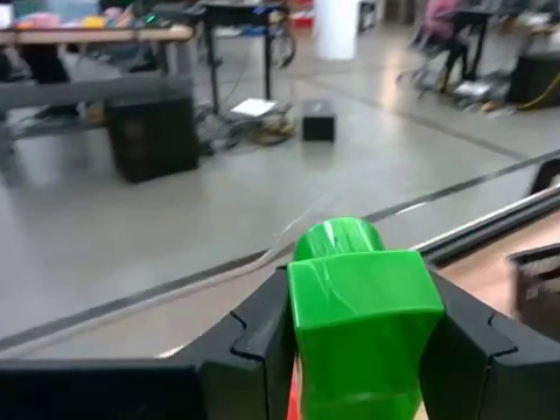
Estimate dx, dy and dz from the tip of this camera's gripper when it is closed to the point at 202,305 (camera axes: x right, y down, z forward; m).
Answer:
(-0.331, 0.366, 1.457)

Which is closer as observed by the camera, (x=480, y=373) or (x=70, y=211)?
(x=480, y=373)

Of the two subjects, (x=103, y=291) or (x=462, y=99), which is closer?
(x=103, y=291)

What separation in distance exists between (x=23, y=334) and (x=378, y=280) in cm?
175.8

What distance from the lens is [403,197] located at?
226.2 cm

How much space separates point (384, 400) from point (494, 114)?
4.28 metres

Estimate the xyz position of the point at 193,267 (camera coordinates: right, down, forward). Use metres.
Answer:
(-0.393, 0.265, 1.779)

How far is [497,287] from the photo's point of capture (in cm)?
32.9

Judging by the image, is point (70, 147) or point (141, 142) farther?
point (70, 147)

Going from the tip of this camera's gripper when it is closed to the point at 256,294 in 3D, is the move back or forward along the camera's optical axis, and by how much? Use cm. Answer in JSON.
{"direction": "back", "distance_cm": 2.3}

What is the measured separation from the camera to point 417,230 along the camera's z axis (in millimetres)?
1937

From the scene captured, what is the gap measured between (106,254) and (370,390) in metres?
1.99

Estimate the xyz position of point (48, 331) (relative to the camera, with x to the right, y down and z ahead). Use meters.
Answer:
(-0.856, 0.454, 1.481)

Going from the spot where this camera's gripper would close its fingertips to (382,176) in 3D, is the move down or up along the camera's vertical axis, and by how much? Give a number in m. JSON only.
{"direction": "up", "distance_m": 0.247}

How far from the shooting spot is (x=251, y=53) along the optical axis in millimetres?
4569

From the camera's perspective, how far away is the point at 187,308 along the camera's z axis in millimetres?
1559

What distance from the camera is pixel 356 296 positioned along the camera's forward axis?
7.6 centimetres

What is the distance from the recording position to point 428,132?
3.27 meters

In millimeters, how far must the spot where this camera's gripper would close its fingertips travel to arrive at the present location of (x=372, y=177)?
2496

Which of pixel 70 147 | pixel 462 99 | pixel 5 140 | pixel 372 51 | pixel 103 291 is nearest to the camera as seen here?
pixel 103 291

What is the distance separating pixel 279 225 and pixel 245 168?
0.78 metres

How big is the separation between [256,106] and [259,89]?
545mm

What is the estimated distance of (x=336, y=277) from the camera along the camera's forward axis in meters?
0.08

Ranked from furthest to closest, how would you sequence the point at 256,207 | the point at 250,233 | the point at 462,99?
the point at 462,99, the point at 256,207, the point at 250,233

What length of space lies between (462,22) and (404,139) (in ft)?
5.07

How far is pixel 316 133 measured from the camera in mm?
3070

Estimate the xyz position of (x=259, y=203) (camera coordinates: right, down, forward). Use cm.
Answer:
(-11.4, -3.7, 226.2)
